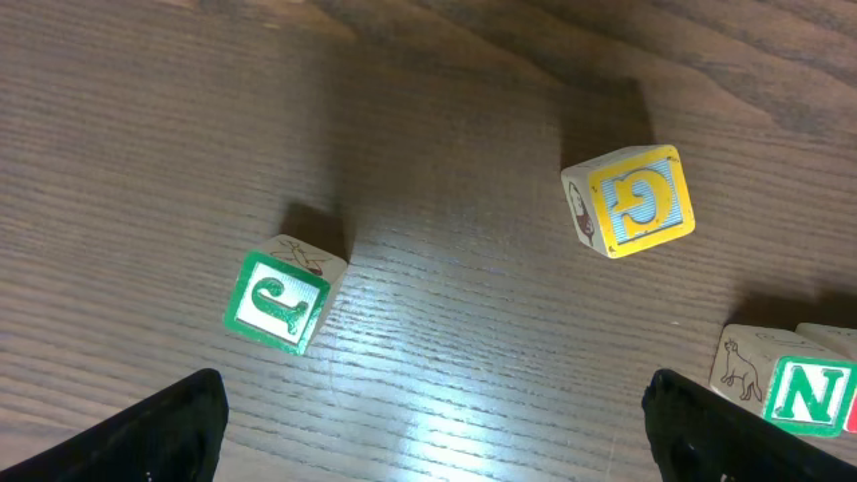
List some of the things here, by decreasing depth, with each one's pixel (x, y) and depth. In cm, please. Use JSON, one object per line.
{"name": "wooden letter block", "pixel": [800, 386], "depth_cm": 15.0}
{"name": "wooden letter block", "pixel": [285, 289], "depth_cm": 14.4}
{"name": "wooden letter block", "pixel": [626, 201], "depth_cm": 13.9}

